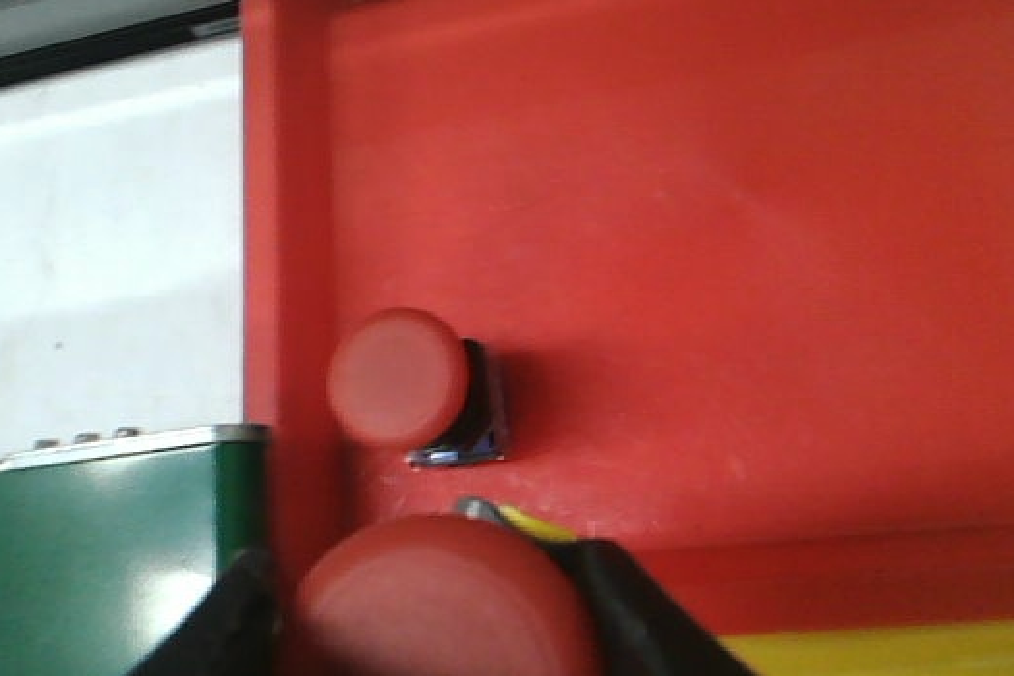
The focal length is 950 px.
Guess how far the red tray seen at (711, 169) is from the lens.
About 30.9 cm
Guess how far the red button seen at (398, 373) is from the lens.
About 24.3 cm
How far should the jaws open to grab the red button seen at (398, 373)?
About 3.7 cm
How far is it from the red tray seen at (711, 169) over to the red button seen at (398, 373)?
About 13.6 cm
